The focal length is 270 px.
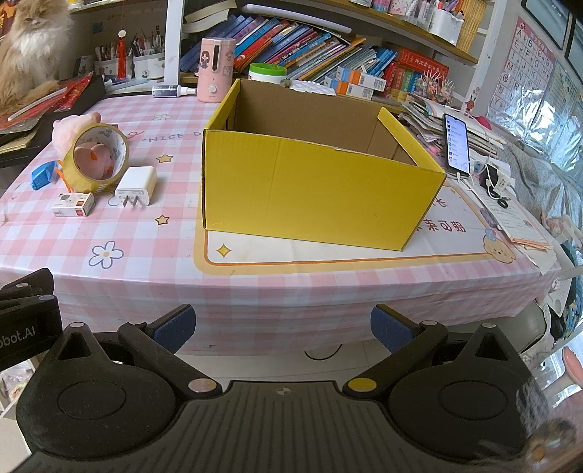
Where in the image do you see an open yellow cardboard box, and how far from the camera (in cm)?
(321,189), 26.1 cm

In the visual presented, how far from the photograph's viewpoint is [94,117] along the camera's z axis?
1.007 feet

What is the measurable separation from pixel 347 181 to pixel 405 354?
0.209m

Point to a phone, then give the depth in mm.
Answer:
[457, 144], 541 mm

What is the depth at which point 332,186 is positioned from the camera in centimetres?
25.9

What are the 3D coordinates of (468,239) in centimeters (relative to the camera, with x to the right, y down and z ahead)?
(31.6, -0.4, 38.1)

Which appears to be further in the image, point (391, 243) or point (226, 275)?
point (391, 243)

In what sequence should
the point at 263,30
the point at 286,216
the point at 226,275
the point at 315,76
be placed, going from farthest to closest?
1. the point at 315,76
2. the point at 263,30
3. the point at 286,216
4. the point at 226,275

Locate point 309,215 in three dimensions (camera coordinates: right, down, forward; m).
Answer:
(0.030, -0.028, 0.286)

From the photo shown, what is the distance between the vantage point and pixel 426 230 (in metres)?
0.372

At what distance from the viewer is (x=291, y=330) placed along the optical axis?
32.2 cm

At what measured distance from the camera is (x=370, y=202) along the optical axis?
274 mm

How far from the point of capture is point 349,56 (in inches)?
26.46

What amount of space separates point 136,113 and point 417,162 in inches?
22.25

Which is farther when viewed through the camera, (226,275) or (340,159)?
(226,275)

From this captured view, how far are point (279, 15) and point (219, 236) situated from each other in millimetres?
665

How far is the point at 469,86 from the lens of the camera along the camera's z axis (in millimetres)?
665

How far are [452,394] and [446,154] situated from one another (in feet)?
2.164

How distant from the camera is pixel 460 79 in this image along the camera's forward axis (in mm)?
693
